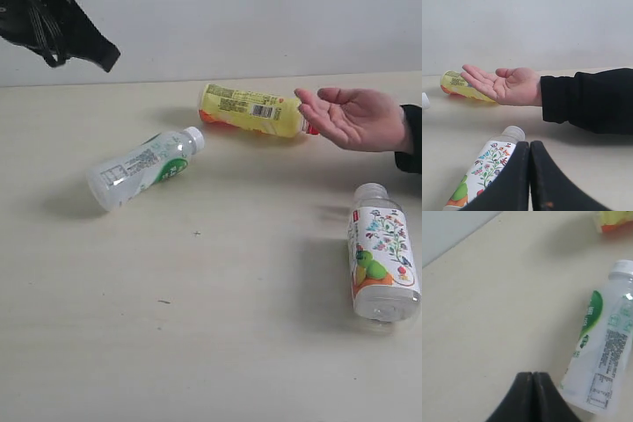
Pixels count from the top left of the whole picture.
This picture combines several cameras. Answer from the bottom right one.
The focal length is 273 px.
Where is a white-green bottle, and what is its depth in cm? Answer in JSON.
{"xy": [608, 346], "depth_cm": 28.7}
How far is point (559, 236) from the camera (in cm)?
41.2
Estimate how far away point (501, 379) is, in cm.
37.8
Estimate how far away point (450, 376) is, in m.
0.40
